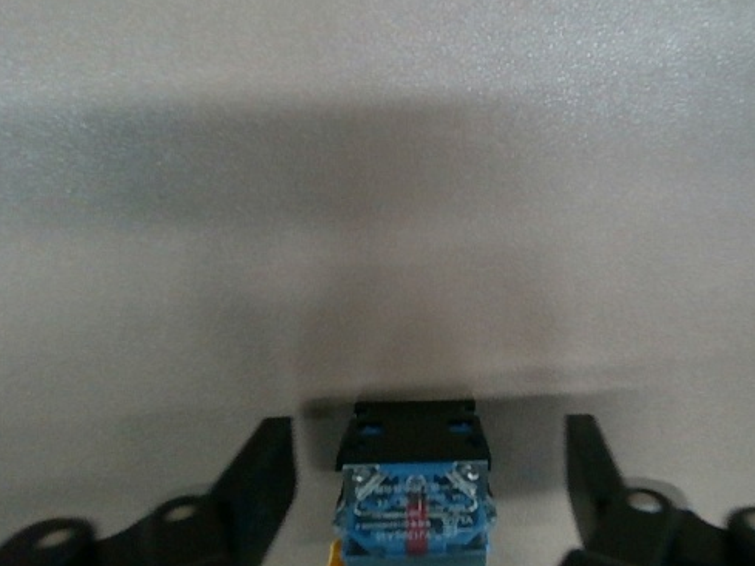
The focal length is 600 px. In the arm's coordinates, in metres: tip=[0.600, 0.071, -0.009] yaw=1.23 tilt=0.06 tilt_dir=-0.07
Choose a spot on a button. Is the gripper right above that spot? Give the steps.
Button: pixel (414, 495)
Where the gripper would land: (429, 437)
Error right in the image ≈ -0.002 m
Error up in the image ≈ 0.003 m
Image right, in the arm's axes = (cos(yaw), sin(yaw)) = (cos(1.23), sin(1.23)) = (0.334, 0.942)
Image up, in the arm's axes = (-sin(yaw), cos(yaw)) = (-0.942, 0.334)
Move = error right × image right + error up × image up = -0.002 × (0.334, 0.942) + 0.003 × (-0.942, 0.334) = (-0.003, -0.001) m
Target = tip + move = (0.600, 0.071) + (-0.003, -0.001) = (0.597, 0.070) m
Distance to move = √((-0.003)² + (-0.001)²) = 0.003 m
Lined up (within 0.02 m)? 0.003 < 0.02, so yes
